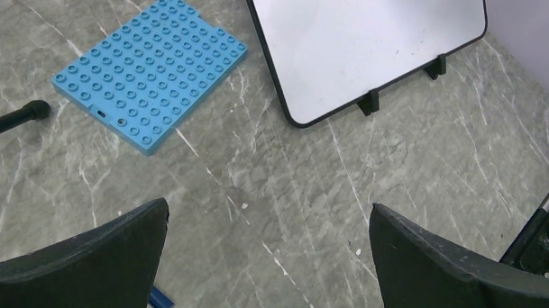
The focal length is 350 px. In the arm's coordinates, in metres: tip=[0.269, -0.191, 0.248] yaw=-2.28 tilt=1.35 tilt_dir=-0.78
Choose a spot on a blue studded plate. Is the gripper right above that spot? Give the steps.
Blue studded plate: pixel (140, 82)
Spot straight below the gripper: (212, 284)
Offset right in the image ≈ -0.103 m
Offset up in the image ≈ 0.206 m
Image right, in the arm's axes = (cos(yaw), sin(yaw)) = (cos(-2.28), sin(-2.28)) = (-0.651, -0.759)
Image up, in the arm's axes = (-sin(yaw), cos(yaw)) = (0.759, -0.651)
Move = offset right × image right + offset up × image up = -0.103 × (-0.651, -0.759) + 0.206 × (0.759, -0.651) = (0.223, -0.056) m
Target = tip + move = (0.269, -0.191) + (0.223, -0.056) = (0.492, -0.247) m
Length of the move = √(0.223² + (-0.056)²) = 0.230 m
Lined up (within 0.02 m)? 0.230 ≥ 0.02, so no
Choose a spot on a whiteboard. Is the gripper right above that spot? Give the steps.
Whiteboard: pixel (350, 21)
Spot straight below the gripper: (212, 284)
Offset right in the image ≈ 0.127 m
Offset up in the image ≈ 0.299 m
Image right, in the arm's axes = (cos(yaw), sin(yaw)) = (cos(-2.28), sin(-2.28)) = (-0.651, -0.759)
Image up, in the arm's axes = (-sin(yaw), cos(yaw)) = (0.759, -0.651)
Move = offset right × image right + offset up × image up = 0.127 × (-0.651, -0.759) + 0.299 × (0.759, -0.651) = (0.144, -0.291) m
Target = tip + move = (0.269, -0.191) + (0.144, -0.291) = (0.413, -0.482) m
Length of the move = √(0.144² + (-0.291)²) = 0.325 m
Lined up (within 0.02 m)? 0.325 ≥ 0.02, so no
